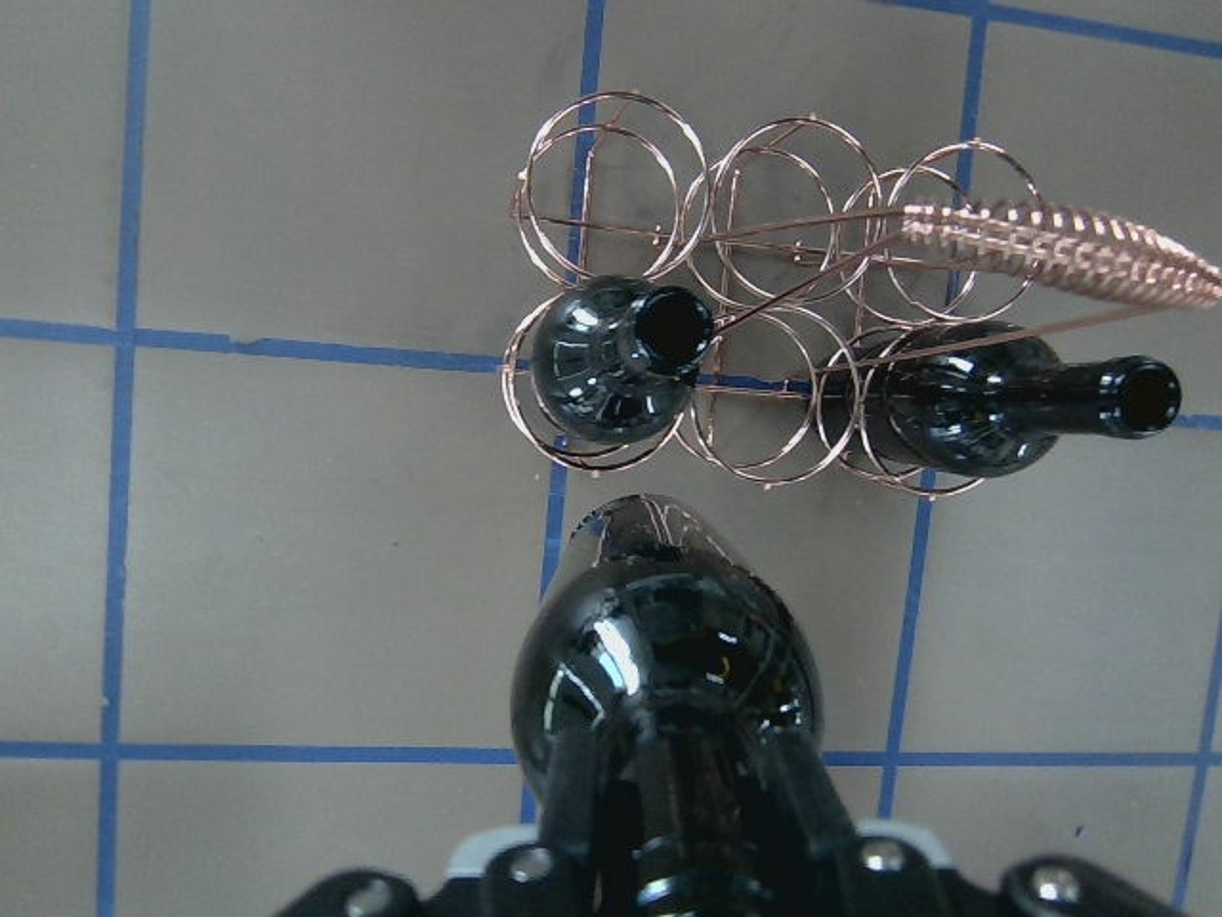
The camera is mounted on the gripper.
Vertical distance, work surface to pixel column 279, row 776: 0 in
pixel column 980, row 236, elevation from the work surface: 13 in
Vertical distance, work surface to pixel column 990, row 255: 13 in
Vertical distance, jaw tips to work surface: 15 in
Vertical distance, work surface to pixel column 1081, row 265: 13 in
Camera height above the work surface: 21 in
